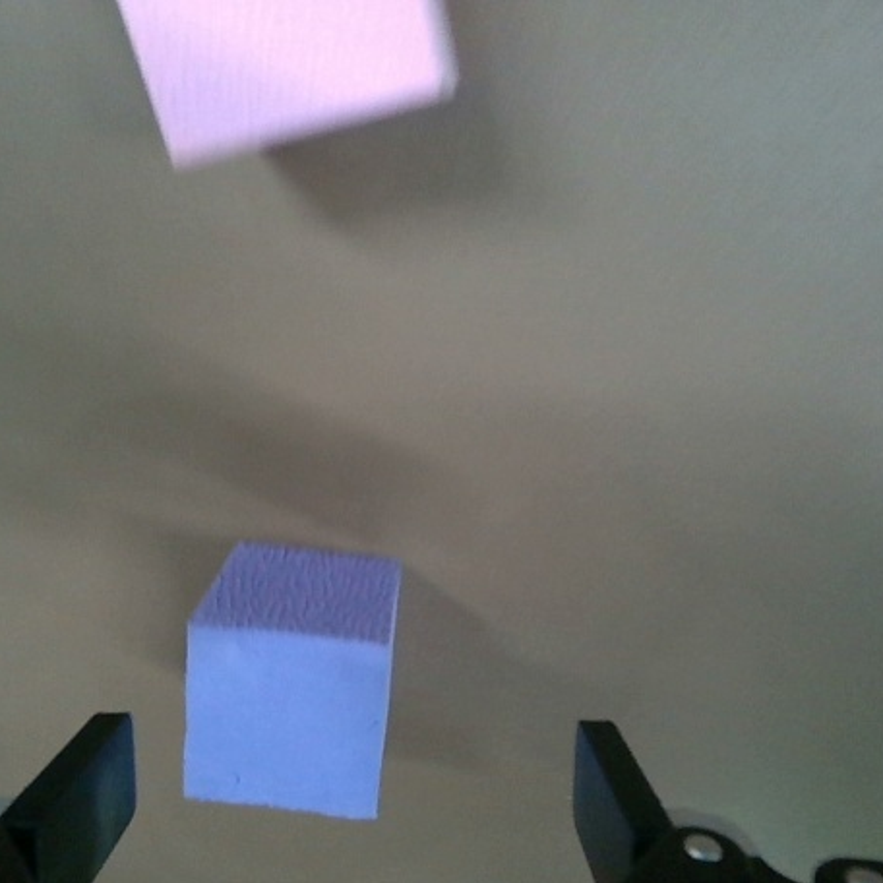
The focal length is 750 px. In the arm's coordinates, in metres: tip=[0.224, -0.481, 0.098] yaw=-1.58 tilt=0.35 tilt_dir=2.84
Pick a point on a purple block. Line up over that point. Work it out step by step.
Purple block: at (291, 628)
Going straight down, the gripper lands at: (403, 528)
Offset right in the image ≈ -0.028 m
Offset up in the image ≈ -0.006 m
Image right, in the arm's axes = (cos(yaw), sin(yaw)) = (cos(-1.58), sin(-1.58)) = (-0.009, -1.000)
Image up, in the arm's axes = (-sin(yaw), cos(yaw)) = (1.000, -0.009)
Move = offset right × image right + offset up × image up = -0.028 × (-0.009, -1.000) + (-0.006) × (1.000, -0.009) = (-0.006, 0.028) m
Target = tip + move = (0.224, -0.481) + (-0.006, 0.028) = (0.218, -0.453) m
Length of the move = √((-0.006)² + 0.028²) = 0.029 m
Already lined up (within 0.02 m)? 0.029 ≥ 0.02, so no
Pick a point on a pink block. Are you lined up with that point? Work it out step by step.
Pink block: at (244, 76)
Going straight down, the gripper lands at: (403, 528)
Offset right in the image ≈ -0.023 m
Offset up in the image ≈ 0.136 m
Image right, in the arm's axes = (cos(yaw), sin(yaw)) = (cos(-1.58), sin(-1.58)) = (-0.009, -1.000)
Image up, in the arm's axes = (-sin(yaw), cos(yaw)) = (1.000, -0.009)
Move = offset right × image right + offset up × image up = -0.023 × (-0.009, -1.000) + 0.136 × (1.000, -0.009) = (0.136, 0.022) m
Target = tip + move = (0.224, -0.481) + (0.136, 0.022) = (0.360, -0.459) m
Length of the move = √(0.136² + 0.022²) = 0.138 m
Lined up (within 0.02 m)? 0.138 ≥ 0.02, so no
